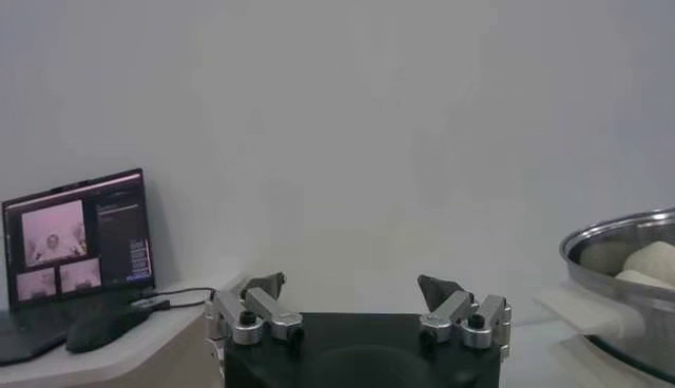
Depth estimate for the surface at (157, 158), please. Roughly 73.7 centimetres.
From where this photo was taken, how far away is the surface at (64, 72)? The depth is 76.1 centimetres.
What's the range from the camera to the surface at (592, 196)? I'd say 61.6 centimetres.
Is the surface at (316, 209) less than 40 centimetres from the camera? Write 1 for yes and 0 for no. 0
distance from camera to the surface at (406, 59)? Looks like 65.4 centimetres.
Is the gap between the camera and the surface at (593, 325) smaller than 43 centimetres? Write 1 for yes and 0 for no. 1
